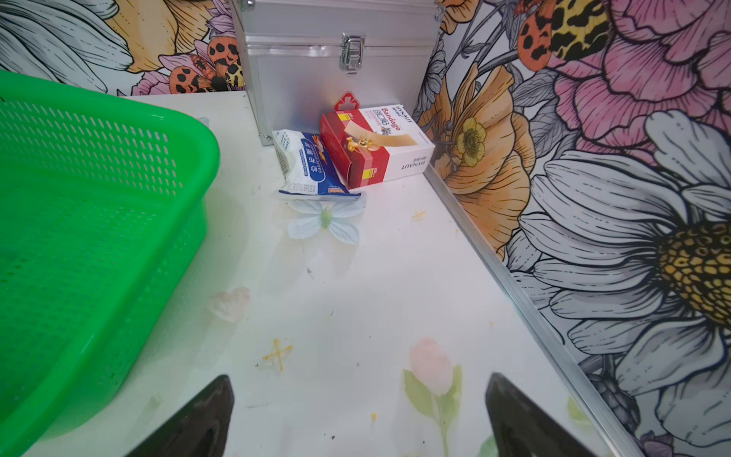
Q1. How far to go forward till I'm level with the green basket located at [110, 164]?
A1. around 202 millimetres

Q2. Estimate how far the green basket sits to the left or right of the gripper tips.
A2. 257 millimetres left

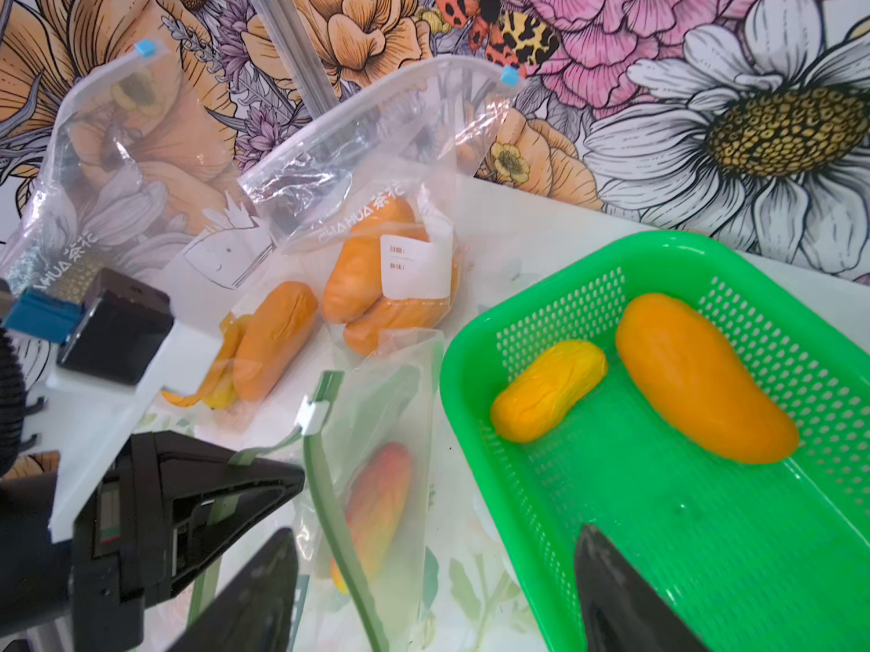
Q3. How far to go forward till I'm level with the large orange mango located at [690, 375]?
A3. around 194 millimetres

Q4. Estimate how far the large orange mango located at [690, 375] sits to the left or right of the gripper tips.
A4. 198 millimetres right

